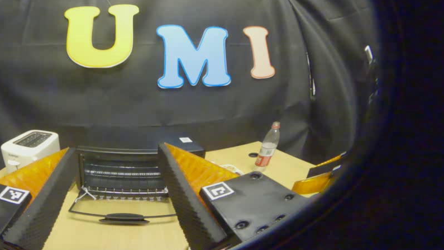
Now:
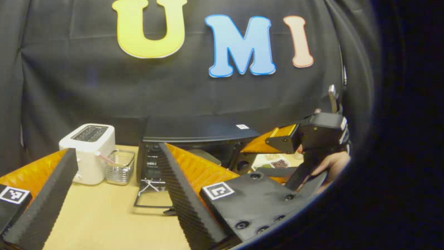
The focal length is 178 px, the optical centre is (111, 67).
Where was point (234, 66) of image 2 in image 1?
[185, 77]
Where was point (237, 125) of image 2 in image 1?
[181, 138]
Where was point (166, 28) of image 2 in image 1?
[115, 38]
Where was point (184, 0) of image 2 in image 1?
[136, 9]
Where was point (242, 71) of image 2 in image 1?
[193, 83]
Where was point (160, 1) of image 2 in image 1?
[111, 10]
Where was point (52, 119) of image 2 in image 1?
[2, 124]
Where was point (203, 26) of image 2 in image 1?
[154, 36]
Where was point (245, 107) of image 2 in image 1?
[196, 118]
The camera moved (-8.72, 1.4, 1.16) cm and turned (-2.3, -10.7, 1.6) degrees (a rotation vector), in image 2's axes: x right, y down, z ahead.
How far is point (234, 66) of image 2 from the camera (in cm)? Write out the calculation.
Same point in image 1: (185, 77)
Lens distortion: too large to triangulate
Depth ≈ 64.9 cm
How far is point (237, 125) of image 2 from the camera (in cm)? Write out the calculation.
Same point in image 1: (181, 138)
Lens distortion: too large to triangulate
Depth ≈ 41.7 cm
